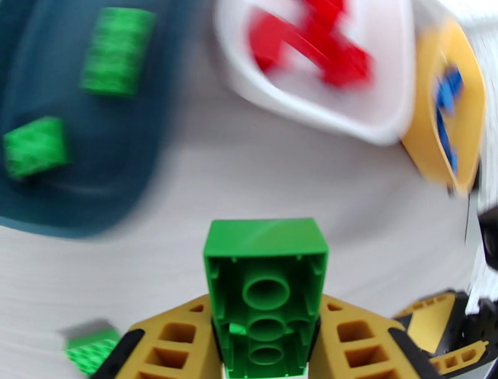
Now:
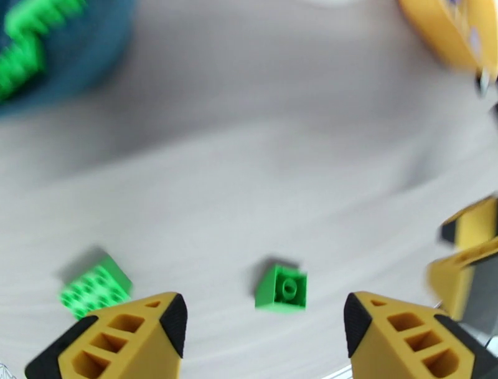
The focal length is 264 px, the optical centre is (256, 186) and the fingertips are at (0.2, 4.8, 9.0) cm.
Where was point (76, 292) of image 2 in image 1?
[84, 353]
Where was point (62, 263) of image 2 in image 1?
[67, 326]
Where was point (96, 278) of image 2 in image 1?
[104, 347]
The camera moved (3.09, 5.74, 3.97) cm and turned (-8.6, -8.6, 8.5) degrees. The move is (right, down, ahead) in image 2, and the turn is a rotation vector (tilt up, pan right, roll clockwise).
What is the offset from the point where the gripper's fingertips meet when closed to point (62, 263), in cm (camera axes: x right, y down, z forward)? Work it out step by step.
Same point in image 1: (67, 326)
Lens distortion: small
Corrected for the turn = (67, 326) rotated by (8.6, 8.6, -8.5) degrees = (147, 289)
Disparity in x = 147 - 62 = 85 px
Pixels from centre = 147 - 256 = -109 px
Depth = (focal length × move right - pixels from centre × move ahead) / disparity = (264 × 3.09 - (-109) × 3.97) / 85 = (815.76 - (-432.73)) / 85 = 1248.49 / 85 = 14.7 cm
Right of the camera ≈ -14.6 cm
Down from the camera ≈ 5.8 cm
From the fingertips = (right, down, depth) - fingertips = (-14.6, 5.8, 14.7) - (0.2, 4.8, 9.0) = (-14.8, 1.0, 5.7) cm
Between the fingers? no
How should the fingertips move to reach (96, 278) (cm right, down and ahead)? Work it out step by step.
Same point in image 1: (104, 347)
Lens distortion: too large to triangulate
Depth ≈ 14.6 cm
Right of the camera ≈ -11.1 cm
Down from the camera ≈ 6.4 cm
From the fingertips = (right, down, depth) - fingertips = (-11.1, 6.4, 14.6) - (0.2, 4.8, 9.0) = (-11.3, 1.6, 5.6) cm
Between the fingers? no
